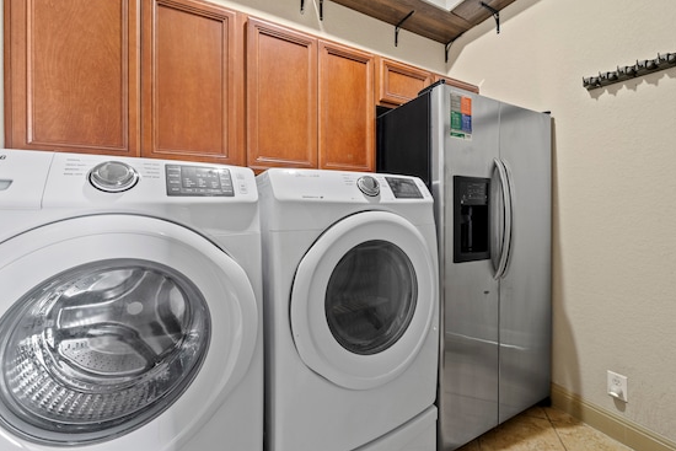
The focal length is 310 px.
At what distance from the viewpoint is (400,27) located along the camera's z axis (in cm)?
220

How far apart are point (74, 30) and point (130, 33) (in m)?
0.18

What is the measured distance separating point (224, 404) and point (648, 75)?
2.10m

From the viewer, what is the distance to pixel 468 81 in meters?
2.24

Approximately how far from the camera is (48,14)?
115 cm

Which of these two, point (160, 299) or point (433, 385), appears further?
point (433, 385)

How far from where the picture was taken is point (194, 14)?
1364 mm

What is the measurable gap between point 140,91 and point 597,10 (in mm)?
2207

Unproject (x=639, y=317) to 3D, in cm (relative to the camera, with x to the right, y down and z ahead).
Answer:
(139, 42, 141)

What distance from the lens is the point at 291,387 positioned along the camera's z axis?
93 centimetres

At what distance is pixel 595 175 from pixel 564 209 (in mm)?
226

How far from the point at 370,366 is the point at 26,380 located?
0.87 m

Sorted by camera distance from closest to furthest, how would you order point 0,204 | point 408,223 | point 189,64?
point 0,204
point 408,223
point 189,64

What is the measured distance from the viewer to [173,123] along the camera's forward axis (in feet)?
4.40

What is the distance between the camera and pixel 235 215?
0.85 meters

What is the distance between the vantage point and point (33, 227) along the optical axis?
26.2 inches

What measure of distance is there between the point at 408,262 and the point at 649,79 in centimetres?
140

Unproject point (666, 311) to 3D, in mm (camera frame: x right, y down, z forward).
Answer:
(1434, 373, 1325)

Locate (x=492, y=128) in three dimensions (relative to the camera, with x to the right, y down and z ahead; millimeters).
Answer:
(740, -467, 1447)

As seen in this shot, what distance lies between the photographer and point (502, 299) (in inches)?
59.7

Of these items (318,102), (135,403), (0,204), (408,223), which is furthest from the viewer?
(318,102)

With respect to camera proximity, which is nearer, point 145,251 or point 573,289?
point 145,251

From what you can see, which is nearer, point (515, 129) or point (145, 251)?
point (145, 251)
